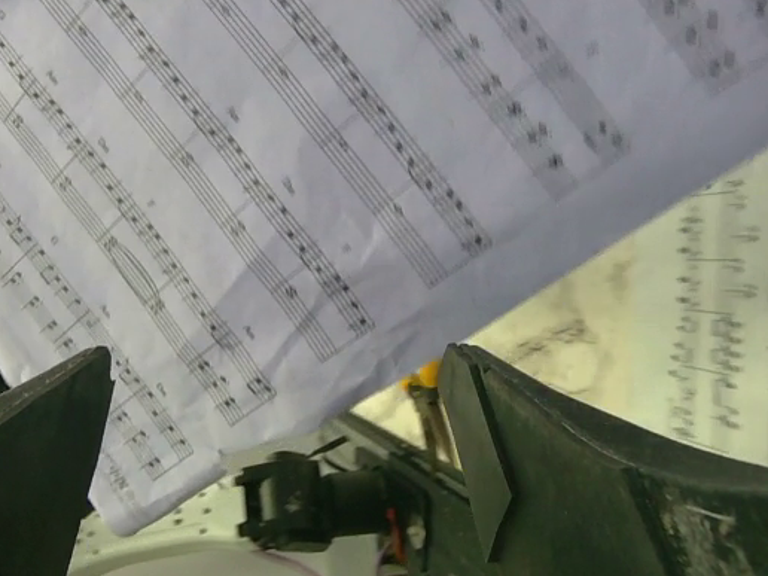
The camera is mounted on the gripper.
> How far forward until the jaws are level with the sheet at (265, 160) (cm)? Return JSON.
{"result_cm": 6.0}
